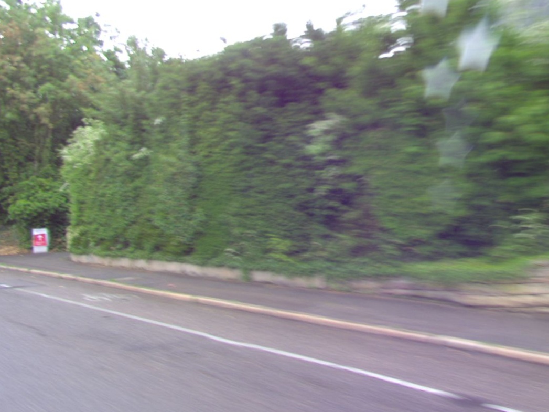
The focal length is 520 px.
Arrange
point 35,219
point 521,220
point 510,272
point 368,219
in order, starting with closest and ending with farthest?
point 510,272, point 521,220, point 368,219, point 35,219

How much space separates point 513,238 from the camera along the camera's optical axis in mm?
8012

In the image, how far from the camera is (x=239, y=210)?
41.6 feet

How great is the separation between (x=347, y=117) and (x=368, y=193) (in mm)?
1619

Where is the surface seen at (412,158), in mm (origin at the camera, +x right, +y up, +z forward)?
(2481, 831, 9154)

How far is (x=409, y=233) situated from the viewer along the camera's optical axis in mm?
9081

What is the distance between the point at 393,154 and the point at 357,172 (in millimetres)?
938

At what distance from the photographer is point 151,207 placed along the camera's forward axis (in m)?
15.8

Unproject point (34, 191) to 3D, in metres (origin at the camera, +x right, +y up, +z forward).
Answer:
(-11.10, 0.65, 26.31)

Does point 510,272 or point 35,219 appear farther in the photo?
point 35,219

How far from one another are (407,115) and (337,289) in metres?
3.55

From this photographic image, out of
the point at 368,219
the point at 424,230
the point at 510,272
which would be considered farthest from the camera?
the point at 368,219

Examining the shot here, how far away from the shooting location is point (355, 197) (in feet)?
33.8

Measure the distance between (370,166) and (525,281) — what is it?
3.56 m

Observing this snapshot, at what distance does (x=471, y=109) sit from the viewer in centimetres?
856

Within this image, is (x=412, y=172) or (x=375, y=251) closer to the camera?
(x=412, y=172)

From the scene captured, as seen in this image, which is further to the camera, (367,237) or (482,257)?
(367,237)

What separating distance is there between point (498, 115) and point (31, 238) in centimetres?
2366

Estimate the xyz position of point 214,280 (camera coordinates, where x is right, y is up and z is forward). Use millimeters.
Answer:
(-1457, -1798, 13402)

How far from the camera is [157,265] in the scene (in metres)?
15.6

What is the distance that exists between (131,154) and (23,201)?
11256 millimetres

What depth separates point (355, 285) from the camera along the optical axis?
396 inches

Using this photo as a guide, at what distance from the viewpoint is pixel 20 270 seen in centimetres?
1861
